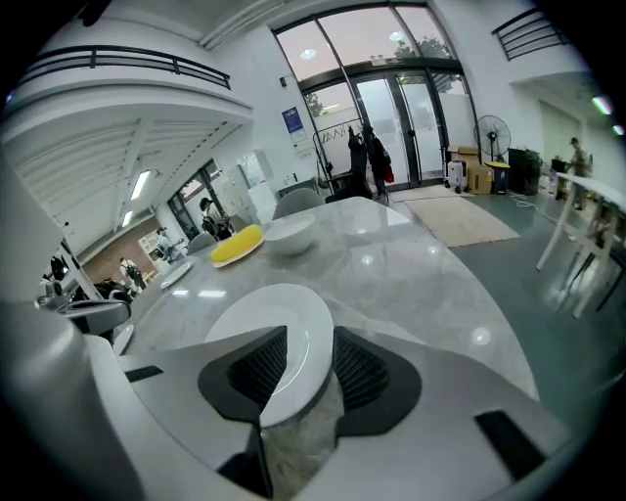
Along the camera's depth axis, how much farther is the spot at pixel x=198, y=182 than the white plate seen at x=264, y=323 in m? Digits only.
3.421
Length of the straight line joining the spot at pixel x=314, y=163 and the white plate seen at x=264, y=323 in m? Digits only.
3.136
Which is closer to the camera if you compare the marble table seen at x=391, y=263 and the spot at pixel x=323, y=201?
marble table seen at x=391, y=263
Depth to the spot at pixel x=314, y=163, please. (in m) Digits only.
2.661
